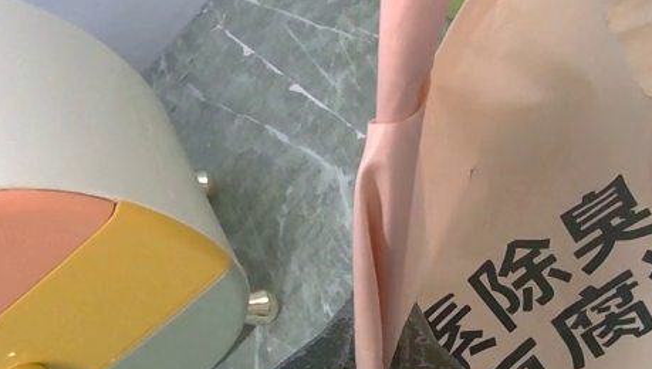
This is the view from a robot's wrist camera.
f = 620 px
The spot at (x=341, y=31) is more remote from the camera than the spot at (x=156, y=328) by 15.9 cm.
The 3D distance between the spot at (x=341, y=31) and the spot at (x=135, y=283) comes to 28.3 cm.
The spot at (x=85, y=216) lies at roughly 28.5 cm from the camera.
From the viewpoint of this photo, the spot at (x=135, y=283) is 32.4 cm away.
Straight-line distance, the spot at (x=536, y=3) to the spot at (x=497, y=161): 3.3 cm.
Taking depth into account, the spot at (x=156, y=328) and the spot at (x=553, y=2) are 30.0 cm apart.
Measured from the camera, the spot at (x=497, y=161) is 12.8 cm away.
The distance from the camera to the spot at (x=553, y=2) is 12.1 cm.
